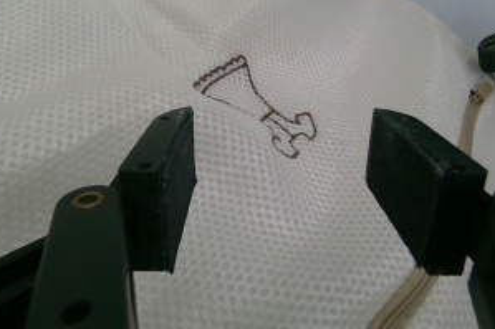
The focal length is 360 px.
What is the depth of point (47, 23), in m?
0.20
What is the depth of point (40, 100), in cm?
16.9
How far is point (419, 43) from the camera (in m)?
0.29
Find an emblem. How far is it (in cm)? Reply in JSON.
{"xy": [257, 103], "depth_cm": 22.2}
